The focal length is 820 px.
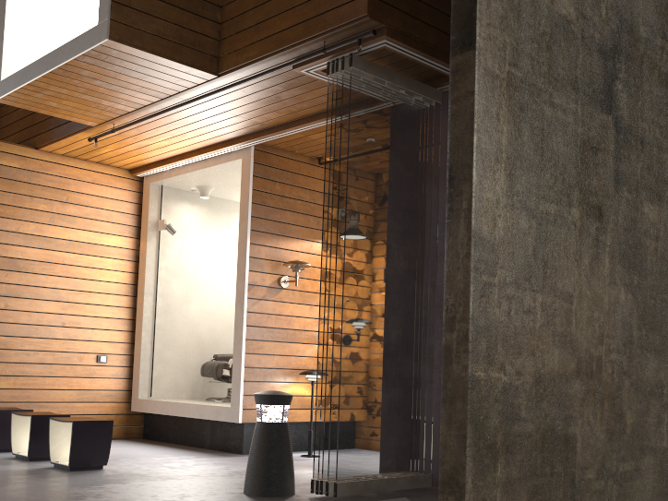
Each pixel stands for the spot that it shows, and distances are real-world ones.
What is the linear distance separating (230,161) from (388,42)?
3.24m

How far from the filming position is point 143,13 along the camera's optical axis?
19.6ft

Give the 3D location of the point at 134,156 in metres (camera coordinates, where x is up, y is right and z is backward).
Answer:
(1.00, -2.14, -8.87)

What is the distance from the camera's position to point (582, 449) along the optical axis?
4.19 metres

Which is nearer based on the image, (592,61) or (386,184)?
(592,61)

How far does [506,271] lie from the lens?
3.84 m

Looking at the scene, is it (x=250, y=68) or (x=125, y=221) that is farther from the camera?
(x=125, y=221)

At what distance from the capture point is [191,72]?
20.7 feet

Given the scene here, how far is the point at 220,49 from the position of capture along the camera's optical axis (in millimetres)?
6413

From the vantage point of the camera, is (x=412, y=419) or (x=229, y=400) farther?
(x=229, y=400)

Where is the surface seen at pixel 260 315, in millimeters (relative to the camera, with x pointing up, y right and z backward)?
(-635, -719, -7998)

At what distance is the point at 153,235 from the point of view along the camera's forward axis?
370 inches

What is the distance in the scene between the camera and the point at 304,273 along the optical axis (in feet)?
27.7

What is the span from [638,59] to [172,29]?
3.27 metres

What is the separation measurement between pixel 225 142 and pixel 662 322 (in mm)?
4683

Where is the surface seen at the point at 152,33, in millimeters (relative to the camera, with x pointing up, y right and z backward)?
(1555, -1305, -6035)

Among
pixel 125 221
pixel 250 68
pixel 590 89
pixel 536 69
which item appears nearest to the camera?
pixel 536 69

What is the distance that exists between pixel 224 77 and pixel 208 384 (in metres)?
4.49

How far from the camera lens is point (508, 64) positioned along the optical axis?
13.0ft

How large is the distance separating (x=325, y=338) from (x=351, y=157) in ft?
4.04

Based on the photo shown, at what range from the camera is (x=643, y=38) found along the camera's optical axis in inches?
197

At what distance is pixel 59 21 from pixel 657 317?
5.71m

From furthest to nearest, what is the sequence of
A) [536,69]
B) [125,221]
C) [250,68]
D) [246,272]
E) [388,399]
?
[125,221], [246,272], [250,68], [388,399], [536,69]
